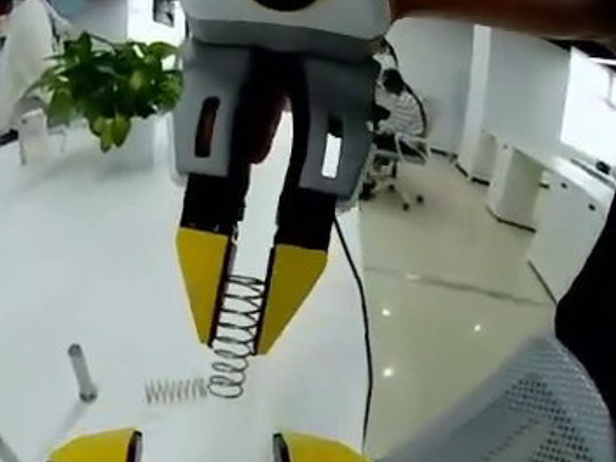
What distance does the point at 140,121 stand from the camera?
729mm

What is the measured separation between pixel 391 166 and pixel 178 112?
3.414 m

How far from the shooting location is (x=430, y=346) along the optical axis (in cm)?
163.3

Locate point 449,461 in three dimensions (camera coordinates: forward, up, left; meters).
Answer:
(0.189, -0.137, -0.099)

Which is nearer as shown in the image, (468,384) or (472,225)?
(468,384)

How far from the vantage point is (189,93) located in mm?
140

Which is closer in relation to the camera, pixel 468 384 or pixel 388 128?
pixel 468 384

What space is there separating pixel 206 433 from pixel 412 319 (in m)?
1.688

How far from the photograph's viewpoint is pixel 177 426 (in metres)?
0.241

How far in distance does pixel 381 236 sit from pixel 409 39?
359.8 cm

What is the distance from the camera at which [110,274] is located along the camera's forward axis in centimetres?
40.1

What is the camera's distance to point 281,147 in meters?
1.090

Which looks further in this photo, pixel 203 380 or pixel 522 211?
pixel 522 211

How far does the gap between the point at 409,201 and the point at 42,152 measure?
297.0 centimetres

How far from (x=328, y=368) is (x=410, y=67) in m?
5.323

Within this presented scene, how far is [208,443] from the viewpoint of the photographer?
0.235 m

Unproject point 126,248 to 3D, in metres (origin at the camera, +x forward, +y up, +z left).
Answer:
(0.461, -0.022, 0.247)

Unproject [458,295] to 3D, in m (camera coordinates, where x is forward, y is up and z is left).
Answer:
(2.065, -0.355, -0.915)

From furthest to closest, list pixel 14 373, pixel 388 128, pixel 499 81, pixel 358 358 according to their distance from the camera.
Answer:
pixel 499 81 > pixel 388 128 > pixel 358 358 > pixel 14 373

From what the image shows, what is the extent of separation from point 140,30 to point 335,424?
6235mm

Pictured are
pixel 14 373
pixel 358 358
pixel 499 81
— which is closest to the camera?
pixel 14 373

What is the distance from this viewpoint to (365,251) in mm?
2367

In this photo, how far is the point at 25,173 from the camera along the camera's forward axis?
703mm
